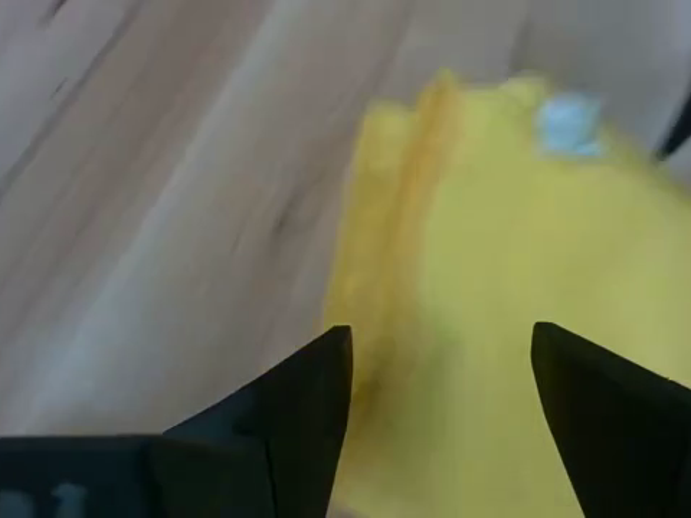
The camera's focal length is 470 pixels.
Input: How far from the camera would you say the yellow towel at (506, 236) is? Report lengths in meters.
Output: 0.153
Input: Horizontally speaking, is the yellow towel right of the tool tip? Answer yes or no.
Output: Yes
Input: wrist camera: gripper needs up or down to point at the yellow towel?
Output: up
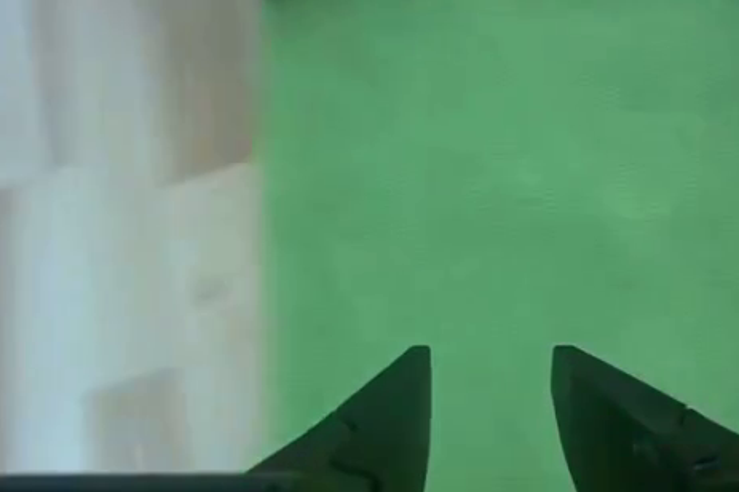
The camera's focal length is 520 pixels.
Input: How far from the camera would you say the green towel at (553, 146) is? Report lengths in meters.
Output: 0.192
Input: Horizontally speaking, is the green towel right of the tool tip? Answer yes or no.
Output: Yes
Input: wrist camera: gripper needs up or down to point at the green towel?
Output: up
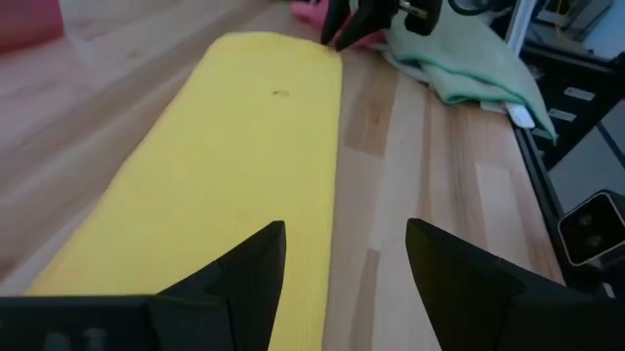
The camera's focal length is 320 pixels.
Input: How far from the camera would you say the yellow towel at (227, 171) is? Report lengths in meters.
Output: 0.240
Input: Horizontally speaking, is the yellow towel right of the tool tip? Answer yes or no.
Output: No
